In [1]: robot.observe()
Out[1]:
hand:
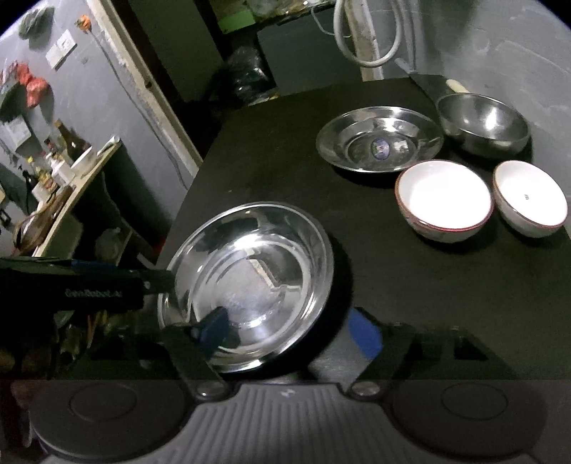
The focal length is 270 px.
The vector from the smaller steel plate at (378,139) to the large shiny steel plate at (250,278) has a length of 24.6 centimeters.
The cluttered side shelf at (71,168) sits 74.1 centimeters from the camera.
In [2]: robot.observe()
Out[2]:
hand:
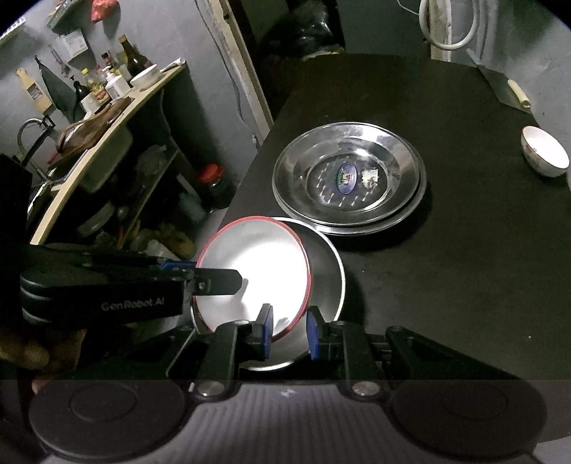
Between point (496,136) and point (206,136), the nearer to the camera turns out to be point (496,136).
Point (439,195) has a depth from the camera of 26.3 centimeters.
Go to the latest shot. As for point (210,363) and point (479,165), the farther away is point (479,165).
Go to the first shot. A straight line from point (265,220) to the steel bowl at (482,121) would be 30.4 centimeters long.
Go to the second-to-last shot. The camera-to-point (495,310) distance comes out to 15.8 centimeters.
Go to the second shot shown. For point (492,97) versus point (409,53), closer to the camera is point (492,97).
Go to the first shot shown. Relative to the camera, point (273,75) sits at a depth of 99.9 centimeters.
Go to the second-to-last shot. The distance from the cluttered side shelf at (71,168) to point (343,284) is 109.4 centimeters.
